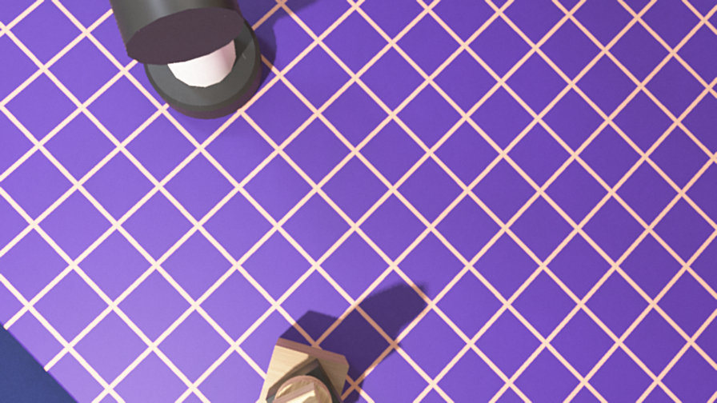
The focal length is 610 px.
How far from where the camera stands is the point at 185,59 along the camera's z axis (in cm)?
41.8

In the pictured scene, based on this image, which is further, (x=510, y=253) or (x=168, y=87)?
(x=510, y=253)

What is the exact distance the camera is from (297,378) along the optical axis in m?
0.42

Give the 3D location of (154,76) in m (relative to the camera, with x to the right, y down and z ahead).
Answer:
(-0.174, -0.106, 0.515)

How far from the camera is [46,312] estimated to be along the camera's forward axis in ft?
1.70

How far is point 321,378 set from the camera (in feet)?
1.42

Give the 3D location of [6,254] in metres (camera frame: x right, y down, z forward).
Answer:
(-0.303, 0.046, 0.521)

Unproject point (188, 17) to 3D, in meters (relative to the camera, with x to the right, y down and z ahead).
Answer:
(-0.101, -0.109, 0.361)

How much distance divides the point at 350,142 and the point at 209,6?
0.23 m

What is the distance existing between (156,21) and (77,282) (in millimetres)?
275

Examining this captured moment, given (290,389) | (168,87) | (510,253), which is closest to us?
(290,389)

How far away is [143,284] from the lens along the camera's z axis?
529mm

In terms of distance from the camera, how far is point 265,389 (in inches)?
18.47

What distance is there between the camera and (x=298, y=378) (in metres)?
0.42

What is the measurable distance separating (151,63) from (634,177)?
1.457ft

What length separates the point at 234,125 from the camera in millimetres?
552

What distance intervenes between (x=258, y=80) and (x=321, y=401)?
11.21 inches

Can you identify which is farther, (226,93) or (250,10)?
(250,10)

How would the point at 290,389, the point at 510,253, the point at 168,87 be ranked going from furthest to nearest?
the point at 510,253, the point at 168,87, the point at 290,389

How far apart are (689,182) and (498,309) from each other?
226 millimetres

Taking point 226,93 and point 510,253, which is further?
point 510,253

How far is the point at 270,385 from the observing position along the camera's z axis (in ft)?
1.54

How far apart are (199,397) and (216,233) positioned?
14.1cm
